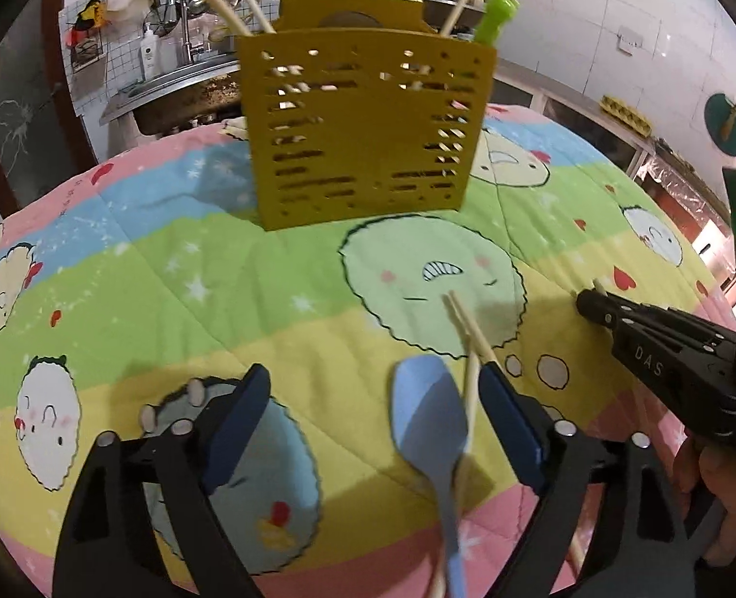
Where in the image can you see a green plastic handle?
(492, 18)

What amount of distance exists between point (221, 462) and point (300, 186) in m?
0.16

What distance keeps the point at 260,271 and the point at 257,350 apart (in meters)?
0.05

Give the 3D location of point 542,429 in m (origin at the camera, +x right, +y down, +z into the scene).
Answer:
(0.049, 0.037, 0.068)

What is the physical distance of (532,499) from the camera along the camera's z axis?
0.10 meters

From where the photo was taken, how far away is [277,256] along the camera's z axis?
17.7 cm

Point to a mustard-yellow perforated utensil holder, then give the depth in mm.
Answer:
(367,140), 162 mm

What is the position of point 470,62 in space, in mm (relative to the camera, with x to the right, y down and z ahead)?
(61, -140, 129)

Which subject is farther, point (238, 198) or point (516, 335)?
point (238, 198)

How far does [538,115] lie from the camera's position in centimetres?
38.1

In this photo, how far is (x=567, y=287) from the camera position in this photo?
0.584 feet

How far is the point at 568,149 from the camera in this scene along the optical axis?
0.31m

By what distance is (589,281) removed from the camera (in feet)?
0.59

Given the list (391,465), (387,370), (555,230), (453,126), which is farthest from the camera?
(555,230)

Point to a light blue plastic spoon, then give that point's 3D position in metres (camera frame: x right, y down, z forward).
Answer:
(429, 425), at (0.026, 0.055, 0.120)

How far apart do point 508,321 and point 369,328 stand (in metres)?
0.08

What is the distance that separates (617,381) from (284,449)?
19.6 centimetres

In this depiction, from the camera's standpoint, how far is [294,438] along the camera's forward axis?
11.8 centimetres

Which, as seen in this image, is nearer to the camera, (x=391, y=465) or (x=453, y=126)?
(x=391, y=465)

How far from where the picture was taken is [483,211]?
0.22 m
